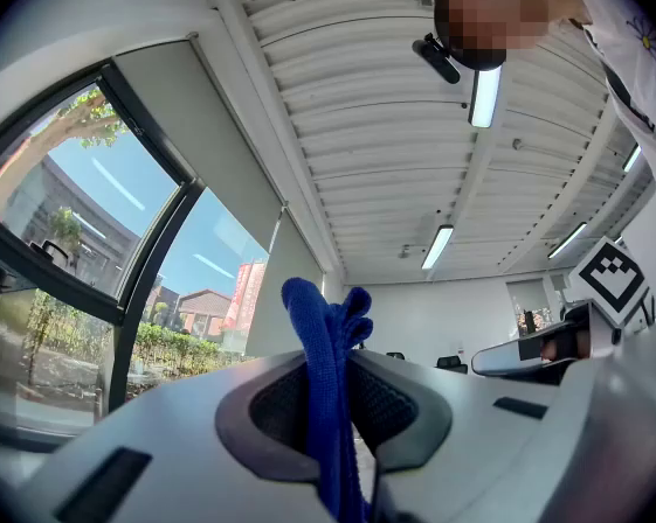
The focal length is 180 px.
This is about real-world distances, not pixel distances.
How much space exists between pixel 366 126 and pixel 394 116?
0.918ft

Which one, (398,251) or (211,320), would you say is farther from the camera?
(398,251)

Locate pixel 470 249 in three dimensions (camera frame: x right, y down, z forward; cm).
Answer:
(281.0, -25.3, 294.8)

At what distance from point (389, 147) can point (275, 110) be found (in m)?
1.148

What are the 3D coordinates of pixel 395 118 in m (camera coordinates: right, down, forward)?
(0.624, -1.329, 1.326)

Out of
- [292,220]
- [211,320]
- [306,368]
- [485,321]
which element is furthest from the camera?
[485,321]

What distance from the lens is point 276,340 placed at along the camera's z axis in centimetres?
174.1

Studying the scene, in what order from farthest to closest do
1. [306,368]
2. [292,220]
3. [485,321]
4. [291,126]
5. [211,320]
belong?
[485,321] → [292,220] → [291,126] → [211,320] → [306,368]

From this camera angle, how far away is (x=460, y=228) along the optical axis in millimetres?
2428

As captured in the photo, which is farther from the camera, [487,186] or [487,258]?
[487,258]

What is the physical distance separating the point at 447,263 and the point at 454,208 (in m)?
1.700

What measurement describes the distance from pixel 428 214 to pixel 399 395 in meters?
2.808

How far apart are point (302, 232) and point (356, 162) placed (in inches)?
44.26

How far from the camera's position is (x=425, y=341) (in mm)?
3264

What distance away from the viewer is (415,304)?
3.698 m

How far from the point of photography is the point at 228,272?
120.0 centimetres

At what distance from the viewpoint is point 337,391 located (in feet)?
0.246

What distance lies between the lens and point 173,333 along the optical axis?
2.523 ft

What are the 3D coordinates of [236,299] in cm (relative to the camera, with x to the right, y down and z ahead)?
(-70.5, 29.2, 126.7)

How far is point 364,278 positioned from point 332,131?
10.519 ft

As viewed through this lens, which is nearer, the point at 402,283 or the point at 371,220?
the point at 371,220

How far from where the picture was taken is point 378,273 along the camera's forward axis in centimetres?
404.3

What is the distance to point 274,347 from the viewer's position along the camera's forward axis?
66.61 inches
